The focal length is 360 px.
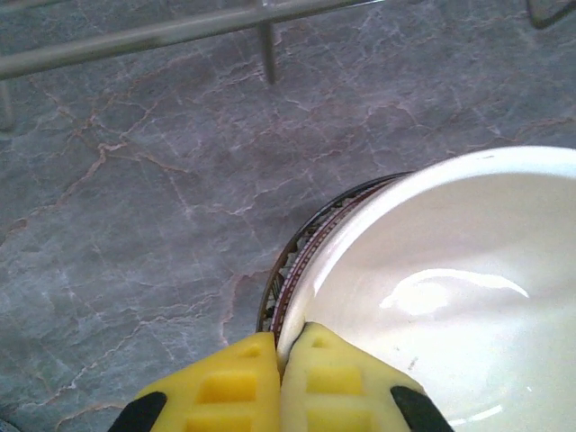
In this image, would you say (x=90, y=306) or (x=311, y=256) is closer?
(x=311, y=256)

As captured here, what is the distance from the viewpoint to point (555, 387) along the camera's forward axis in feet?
0.40

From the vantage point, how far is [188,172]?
0.583 ft

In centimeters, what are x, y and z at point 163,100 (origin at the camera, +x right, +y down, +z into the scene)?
(-6.0, -5.8, 17.7)

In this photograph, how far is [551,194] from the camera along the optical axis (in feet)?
0.32

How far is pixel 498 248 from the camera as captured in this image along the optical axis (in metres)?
0.12

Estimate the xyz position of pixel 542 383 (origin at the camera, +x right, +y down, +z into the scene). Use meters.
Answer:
(0.091, 0.059, 0.124)

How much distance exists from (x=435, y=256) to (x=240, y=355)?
3.49 inches

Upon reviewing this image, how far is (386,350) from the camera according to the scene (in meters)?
0.14

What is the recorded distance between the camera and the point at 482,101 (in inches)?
6.88

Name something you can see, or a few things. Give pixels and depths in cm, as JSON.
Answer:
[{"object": "cream bowl", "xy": [450, 297], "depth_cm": 13.7}]

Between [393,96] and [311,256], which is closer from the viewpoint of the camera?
[311,256]

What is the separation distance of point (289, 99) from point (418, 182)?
4.20 inches

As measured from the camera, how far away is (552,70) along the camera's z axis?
17.4cm

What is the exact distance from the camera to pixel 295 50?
0.17m

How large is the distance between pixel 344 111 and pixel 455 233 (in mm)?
84

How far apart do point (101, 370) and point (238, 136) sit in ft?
0.46

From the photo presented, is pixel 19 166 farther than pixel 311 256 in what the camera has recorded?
Yes
